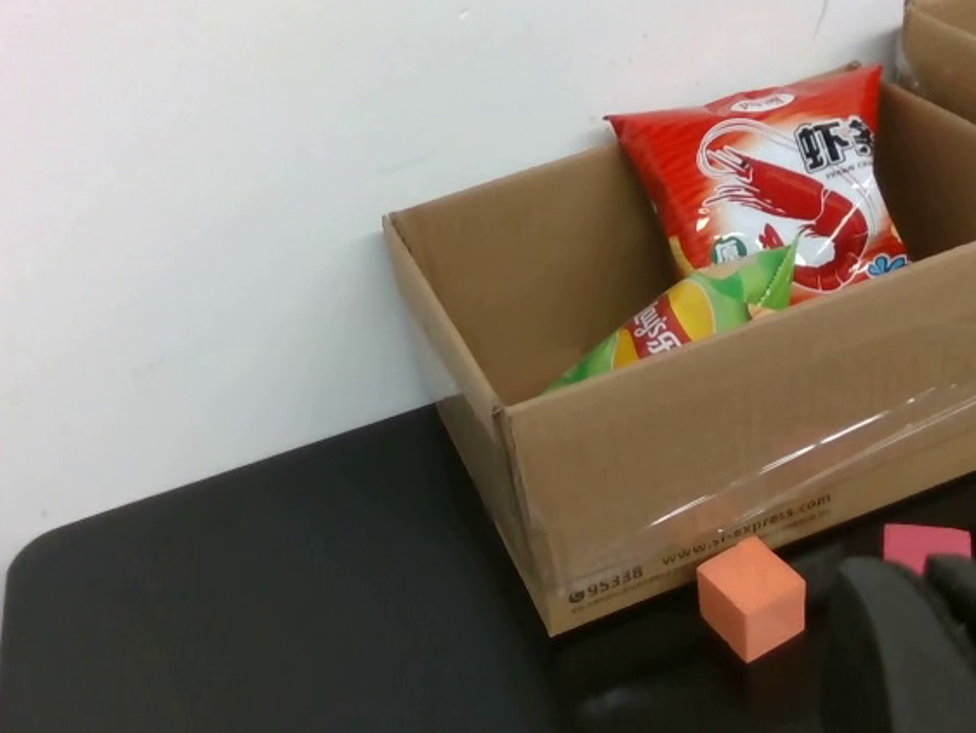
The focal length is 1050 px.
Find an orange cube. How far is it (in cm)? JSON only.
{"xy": [752, 596], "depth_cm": 49.2}
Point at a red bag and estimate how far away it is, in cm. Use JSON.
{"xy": [749, 172], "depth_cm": 60.4}
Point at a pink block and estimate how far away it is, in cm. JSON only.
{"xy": [907, 544], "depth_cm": 51.8}
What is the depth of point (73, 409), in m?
0.63
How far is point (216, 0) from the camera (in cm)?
54.2
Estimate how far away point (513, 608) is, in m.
0.55
